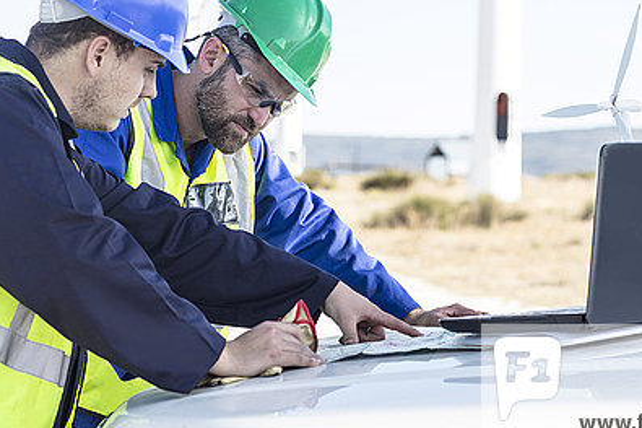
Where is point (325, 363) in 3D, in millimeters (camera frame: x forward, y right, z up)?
(2234, 9, -264)

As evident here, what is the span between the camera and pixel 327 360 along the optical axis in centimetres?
228

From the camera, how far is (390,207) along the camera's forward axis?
27864 millimetres

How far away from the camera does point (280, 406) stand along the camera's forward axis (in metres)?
1.88

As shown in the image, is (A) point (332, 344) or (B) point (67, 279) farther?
(A) point (332, 344)

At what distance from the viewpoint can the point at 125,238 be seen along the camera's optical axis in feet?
7.04

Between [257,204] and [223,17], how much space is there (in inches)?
21.2

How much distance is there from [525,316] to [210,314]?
2.37ft

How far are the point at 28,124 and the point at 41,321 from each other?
1.15ft

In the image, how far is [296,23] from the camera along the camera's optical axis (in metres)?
3.41

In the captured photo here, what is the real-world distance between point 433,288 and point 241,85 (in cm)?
1297

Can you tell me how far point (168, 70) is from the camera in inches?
136

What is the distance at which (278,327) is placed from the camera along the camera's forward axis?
2248mm

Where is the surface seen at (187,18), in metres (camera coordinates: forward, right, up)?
(2.62, -0.27, 0.40)

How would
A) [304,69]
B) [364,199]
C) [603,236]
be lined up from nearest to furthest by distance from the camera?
1. [603,236]
2. [304,69]
3. [364,199]

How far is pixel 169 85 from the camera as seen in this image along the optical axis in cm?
338

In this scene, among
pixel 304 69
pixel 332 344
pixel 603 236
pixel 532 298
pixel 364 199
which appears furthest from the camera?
pixel 364 199

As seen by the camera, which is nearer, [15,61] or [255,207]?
[15,61]

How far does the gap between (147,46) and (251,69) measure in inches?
38.7

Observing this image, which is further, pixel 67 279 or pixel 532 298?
pixel 532 298

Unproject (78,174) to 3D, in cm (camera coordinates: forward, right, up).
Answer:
(220, -42, 7)

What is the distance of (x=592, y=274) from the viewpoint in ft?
6.67

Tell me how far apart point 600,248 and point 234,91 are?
1.55 metres
